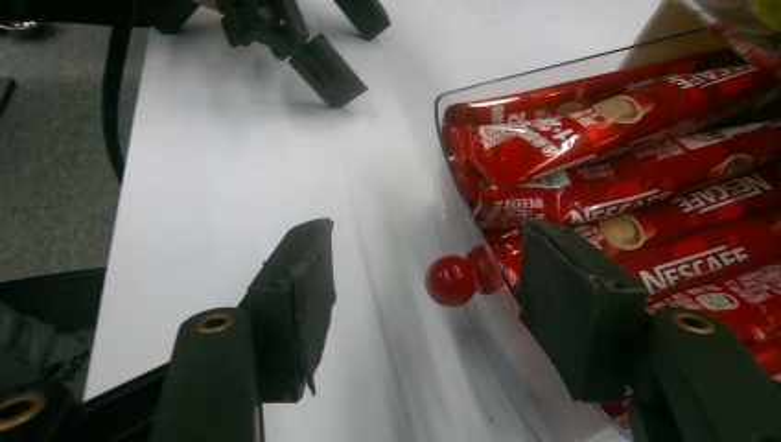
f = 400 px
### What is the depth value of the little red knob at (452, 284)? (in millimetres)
About 139 millimetres

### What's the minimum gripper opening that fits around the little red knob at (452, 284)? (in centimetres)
About 1.7 centimetres

